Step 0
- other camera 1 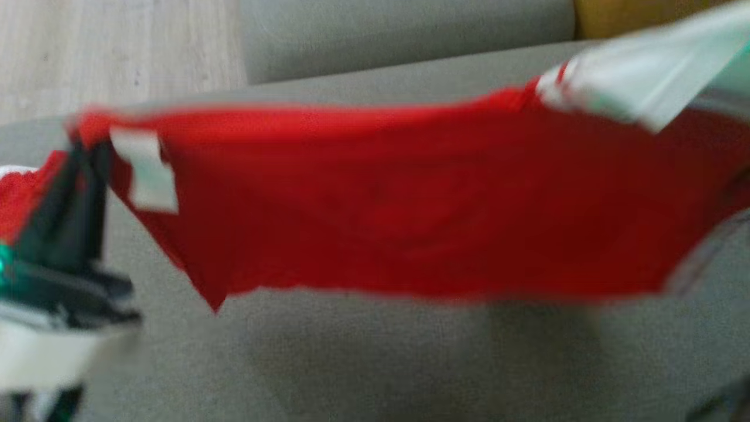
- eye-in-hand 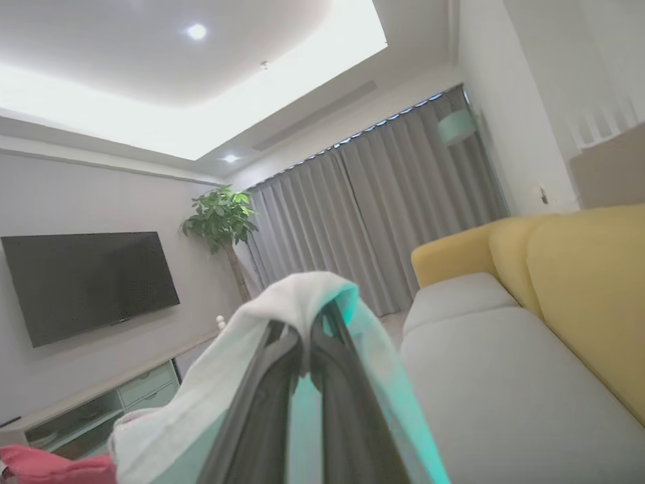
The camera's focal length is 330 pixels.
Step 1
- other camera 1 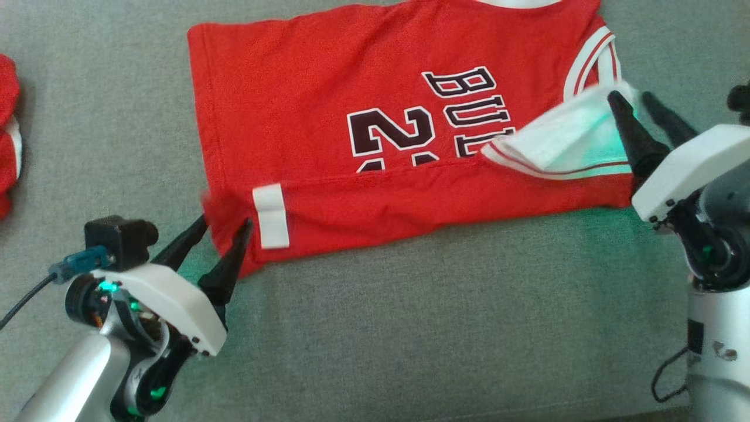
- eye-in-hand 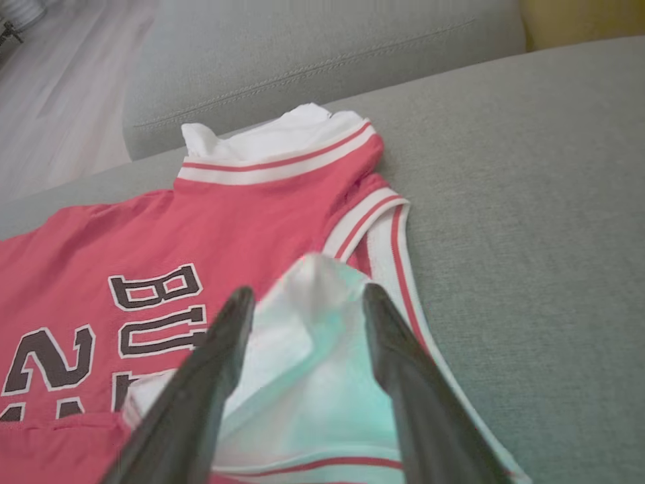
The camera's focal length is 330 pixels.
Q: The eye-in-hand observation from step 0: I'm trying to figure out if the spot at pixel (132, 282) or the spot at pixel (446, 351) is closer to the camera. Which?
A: The closer one is the spot at pixel (446, 351).
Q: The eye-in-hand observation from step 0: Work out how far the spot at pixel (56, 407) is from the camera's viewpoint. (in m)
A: Its depth is about 1.72 m.
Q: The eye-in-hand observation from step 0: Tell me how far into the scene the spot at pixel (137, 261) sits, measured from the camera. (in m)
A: It's 2.71 m away.
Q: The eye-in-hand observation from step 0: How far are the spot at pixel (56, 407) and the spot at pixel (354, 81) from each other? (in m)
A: Best guess: 3.53 m.
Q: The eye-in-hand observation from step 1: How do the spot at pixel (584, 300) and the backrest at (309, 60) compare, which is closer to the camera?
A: The nearer one is the spot at pixel (584, 300).
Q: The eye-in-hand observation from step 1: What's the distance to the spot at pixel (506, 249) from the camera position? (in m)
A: That's 0.18 m.
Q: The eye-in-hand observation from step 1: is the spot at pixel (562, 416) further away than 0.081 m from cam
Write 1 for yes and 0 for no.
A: 1
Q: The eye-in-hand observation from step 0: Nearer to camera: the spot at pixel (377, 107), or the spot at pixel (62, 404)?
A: It's the spot at pixel (62, 404).
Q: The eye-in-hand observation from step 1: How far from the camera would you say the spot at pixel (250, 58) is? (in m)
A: Its depth is about 0.43 m.
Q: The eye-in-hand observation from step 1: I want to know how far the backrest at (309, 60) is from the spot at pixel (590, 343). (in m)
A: Estimated: 0.40 m.
